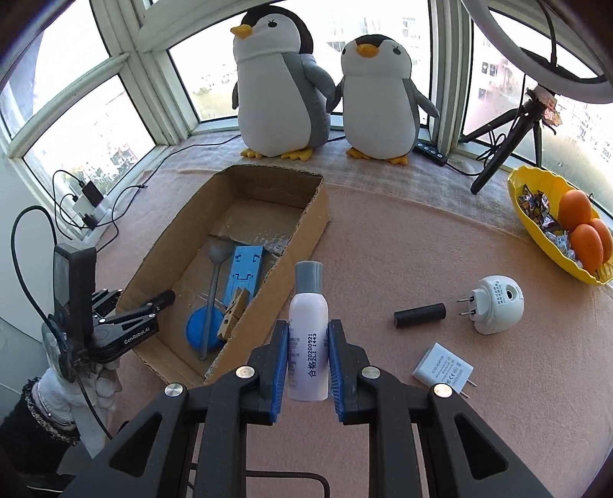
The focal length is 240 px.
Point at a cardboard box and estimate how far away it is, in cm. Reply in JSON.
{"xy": [303, 233], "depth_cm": 23.1}
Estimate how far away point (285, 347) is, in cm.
9.9
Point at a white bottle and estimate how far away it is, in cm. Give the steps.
Position in the image: (308, 333)
Edges: (288, 331), (327, 331)
Span in pixels = 327 − 288 = 39 px
Actual span ≈ 1.8 cm
Distance from the camera = focal length × actual span / span in pixels = 240 × 1.8 / 39 = 11.1 cm
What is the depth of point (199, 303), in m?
0.263
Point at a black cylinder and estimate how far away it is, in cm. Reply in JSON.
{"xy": [420, 315], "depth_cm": 20.4}
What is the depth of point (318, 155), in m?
0.392
